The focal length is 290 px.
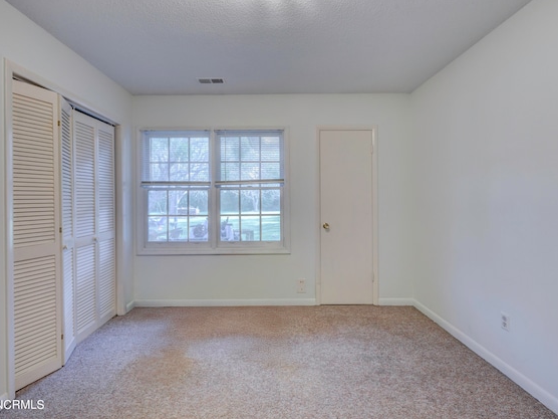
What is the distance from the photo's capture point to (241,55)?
2.46 meters

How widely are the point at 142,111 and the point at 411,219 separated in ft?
11.0

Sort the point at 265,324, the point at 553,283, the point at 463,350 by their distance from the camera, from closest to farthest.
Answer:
the point at 553,283 → the point at 463,350 → the point at 265,324

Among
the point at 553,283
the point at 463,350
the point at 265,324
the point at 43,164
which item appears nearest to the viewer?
the point at 553,283

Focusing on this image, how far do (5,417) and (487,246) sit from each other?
333 cm

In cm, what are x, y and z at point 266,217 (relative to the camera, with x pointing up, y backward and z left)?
(-9, -343, 15)

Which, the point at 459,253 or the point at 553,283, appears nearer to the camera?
the point at 553,283

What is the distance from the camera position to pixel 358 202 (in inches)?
134

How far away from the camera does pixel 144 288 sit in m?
3.39

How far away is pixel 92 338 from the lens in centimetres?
262

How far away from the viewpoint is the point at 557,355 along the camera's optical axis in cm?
170

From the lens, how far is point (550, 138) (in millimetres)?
1735

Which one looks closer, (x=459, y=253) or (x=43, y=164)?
(x=43, y=164)

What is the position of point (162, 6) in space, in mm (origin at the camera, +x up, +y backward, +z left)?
(1273, -1837, 736)

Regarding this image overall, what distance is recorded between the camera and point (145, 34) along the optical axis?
2.14 meters

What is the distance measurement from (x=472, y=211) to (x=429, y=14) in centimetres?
150

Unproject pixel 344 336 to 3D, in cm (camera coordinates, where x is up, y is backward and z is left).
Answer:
(-115, -267, -59)

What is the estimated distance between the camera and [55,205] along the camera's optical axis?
2.11 meters

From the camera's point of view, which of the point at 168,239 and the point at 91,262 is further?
the point at 168,239

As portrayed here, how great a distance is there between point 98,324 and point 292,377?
2.01 metres

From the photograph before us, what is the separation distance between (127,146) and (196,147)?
2.42ft

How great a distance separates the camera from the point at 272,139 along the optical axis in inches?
135

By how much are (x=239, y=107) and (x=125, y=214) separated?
5.75ft
